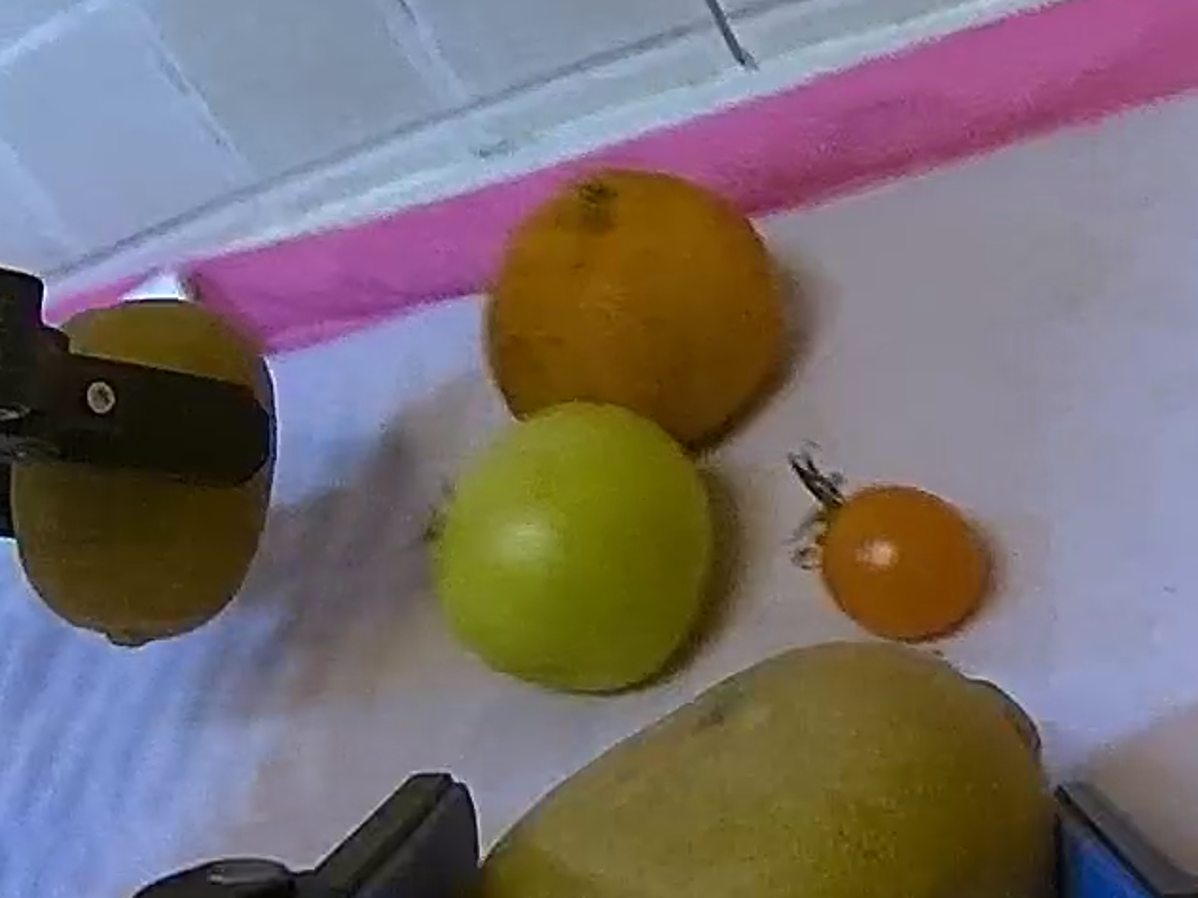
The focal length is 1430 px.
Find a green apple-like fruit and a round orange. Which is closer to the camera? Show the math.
Green apple-like fruit: at (569, 544), depth ≈ 22.5 cm
Round orange: at (635, 304), depth ≈ 25.3 cm
Comparison: 22.5 < 25.3
Closer: green apple-like fruit
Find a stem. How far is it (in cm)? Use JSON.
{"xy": [819, 491], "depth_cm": 23.1}
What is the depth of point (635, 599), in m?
0.228
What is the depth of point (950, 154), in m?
0.304
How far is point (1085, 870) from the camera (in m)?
0.120
